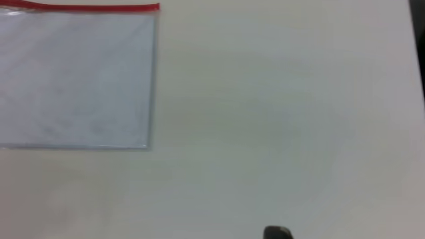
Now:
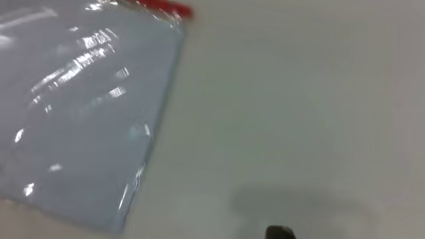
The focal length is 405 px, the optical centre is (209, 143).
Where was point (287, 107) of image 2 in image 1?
[257, 75]
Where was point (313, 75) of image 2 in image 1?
[273, 53]
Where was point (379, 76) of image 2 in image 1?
[318, 49]
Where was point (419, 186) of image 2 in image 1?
[358, 116]
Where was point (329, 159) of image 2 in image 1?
[291, 105]
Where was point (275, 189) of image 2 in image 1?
[256, 128]
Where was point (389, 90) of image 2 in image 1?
[327, 57]
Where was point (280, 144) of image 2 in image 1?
[255, 99]
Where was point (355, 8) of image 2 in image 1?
[295, 9]
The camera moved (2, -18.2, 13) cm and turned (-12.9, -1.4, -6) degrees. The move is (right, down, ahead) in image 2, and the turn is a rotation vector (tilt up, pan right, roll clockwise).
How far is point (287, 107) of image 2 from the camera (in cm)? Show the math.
Same point in image 1: (257, 75)
Lens distortion: small
Corrected for the turn = (257, 75) rotated by (12.9, 1.4, 6) degrees = (283, -18)
Disparity in y = -18 - 107 = -125 px
Pixels from centre = -18 - 143 = -161 px
Depth = (focal length * move down - pixels from centre * move ahead) / disparity = (405 * (-18.2) - (-161) * 13) / (-125) = (-7371 - (-2093)) / (-125) = -5278 / (-125) = 42.2 cm
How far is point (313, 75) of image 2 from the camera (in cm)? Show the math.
Same point in image 1: (273, 53)
Lens distortion: small
Corrected for the turn = (273, 53) rotated by (12.9, 1.4, 6) degrees = (304, -41)
Disparity in y = -41 - 75 = -116 px
Pixels from centre = -41 - 143 = -184 px
Depth = (focal length * move down - pixels from centre * move ahead) / disparity = (405 * (-18.2) - (-184) * 13) / (-116) = (-7371 - (-2392)) / (-116) = -4979 / (-116) = 42.9 cm
